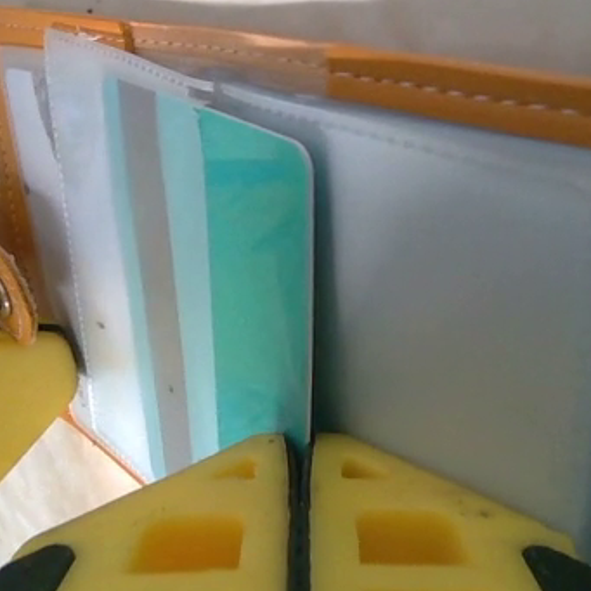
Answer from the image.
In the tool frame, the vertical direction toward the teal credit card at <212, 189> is up.
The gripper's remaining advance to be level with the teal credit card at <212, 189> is 0.7 in.
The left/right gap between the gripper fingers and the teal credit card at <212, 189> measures 0.5 in to the left.
